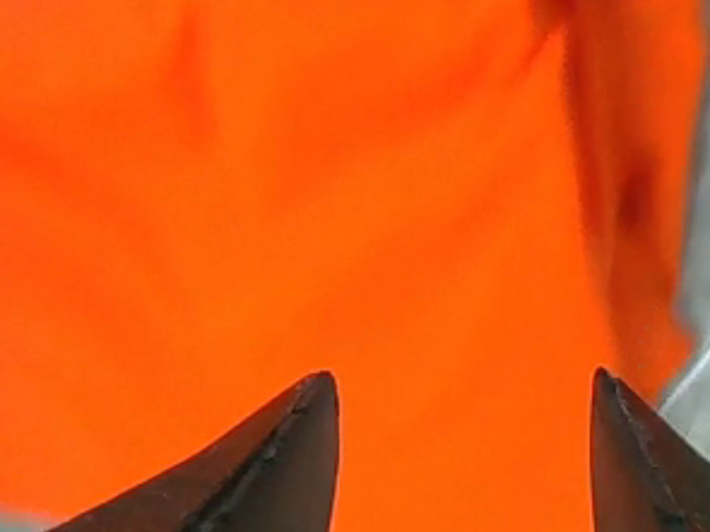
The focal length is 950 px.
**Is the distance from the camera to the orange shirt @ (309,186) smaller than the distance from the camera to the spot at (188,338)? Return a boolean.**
true

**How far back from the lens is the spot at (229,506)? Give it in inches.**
3.7

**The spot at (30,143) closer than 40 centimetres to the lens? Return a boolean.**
true

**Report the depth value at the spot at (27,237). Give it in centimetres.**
30.6

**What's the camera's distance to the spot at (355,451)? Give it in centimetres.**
29.7

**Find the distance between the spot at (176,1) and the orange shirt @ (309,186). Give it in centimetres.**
5.7

